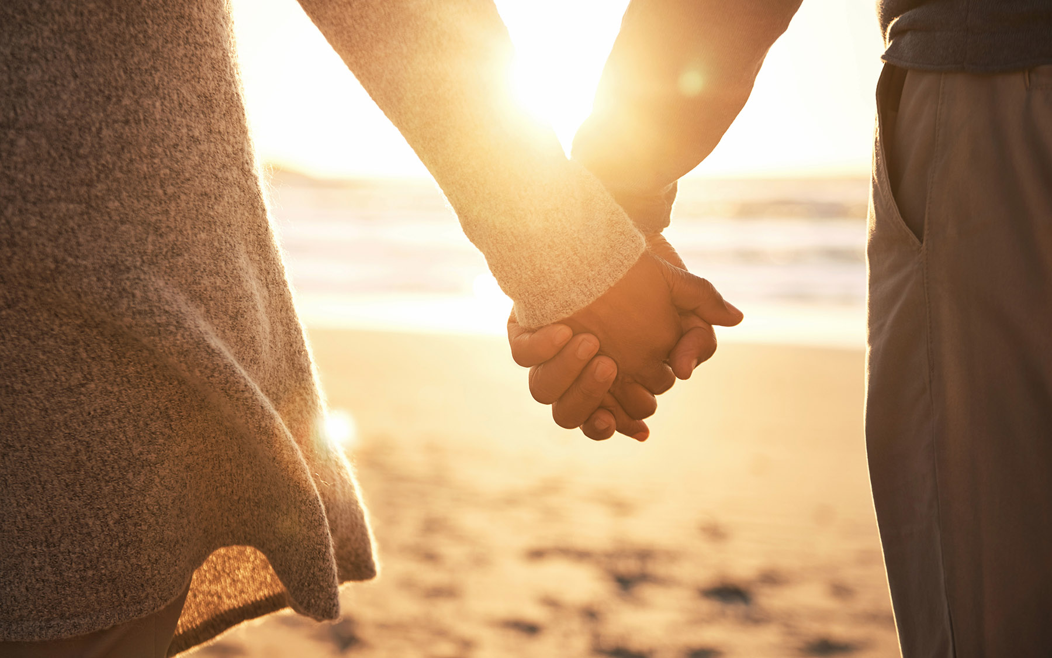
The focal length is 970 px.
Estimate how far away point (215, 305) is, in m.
0.556
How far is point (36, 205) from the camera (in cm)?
50.8
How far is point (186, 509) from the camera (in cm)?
56.2
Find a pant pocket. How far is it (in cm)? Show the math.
Pixel: (883, 168)
Opposite edges: (886, 64), (890, 245)
Size in pixels = sqrt((890 - 886)^2 + (245 - 64)^2) = 181 px
Real size: about 12.9 cm
Distance = focal length * real size / size in pixels = 970 * 12.9 / 181 = 69.1 cm
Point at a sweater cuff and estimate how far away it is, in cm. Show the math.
Pixel: (563, 250)
Opposite edges: (508, 296), (615, 203)
Size in pixels = sqrt((615 - 508)^2 + (296 - 203)^2) = 142 px
Real size: about 10.5 cm
Distance = focal length * real size / size in pixels = 970 * 10.5 / 142 = 71.7 cm
